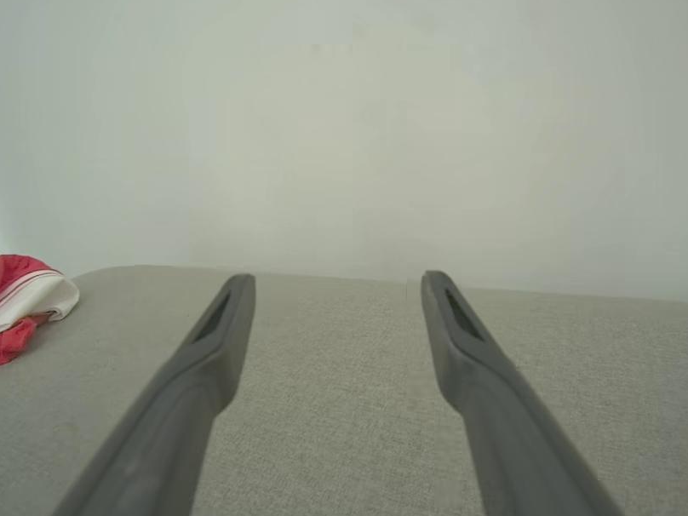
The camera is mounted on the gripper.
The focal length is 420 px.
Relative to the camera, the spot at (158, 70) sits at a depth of 65.8 cm.
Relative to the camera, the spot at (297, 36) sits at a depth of 54.9 cm.
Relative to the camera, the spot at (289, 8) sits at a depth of 54.0 cm.
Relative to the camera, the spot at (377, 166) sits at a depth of 57.0 cm.
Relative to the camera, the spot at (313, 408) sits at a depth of 27.0 cm.
